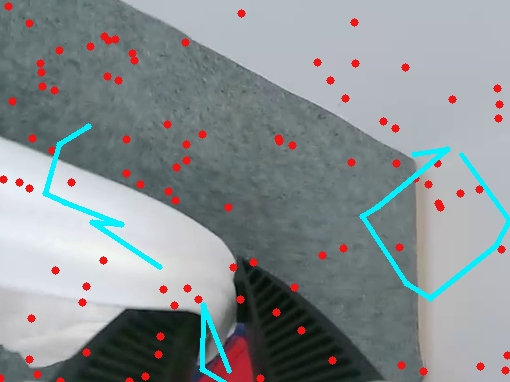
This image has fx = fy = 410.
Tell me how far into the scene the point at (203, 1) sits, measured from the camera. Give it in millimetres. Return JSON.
{"answer_mm": 431}
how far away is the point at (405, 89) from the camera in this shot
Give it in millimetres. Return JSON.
{"answer_mm": 493}
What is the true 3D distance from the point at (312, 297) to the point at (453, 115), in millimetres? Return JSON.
{"answer_mm": 287}
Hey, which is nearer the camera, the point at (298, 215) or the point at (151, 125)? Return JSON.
{"answer": "point at (151, 125)"}
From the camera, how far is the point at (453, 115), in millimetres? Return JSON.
{"answer_mm": 519}
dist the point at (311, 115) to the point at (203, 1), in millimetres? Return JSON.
{"answer_mm": 195}
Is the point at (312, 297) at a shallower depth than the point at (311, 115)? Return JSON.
{"answer": true}
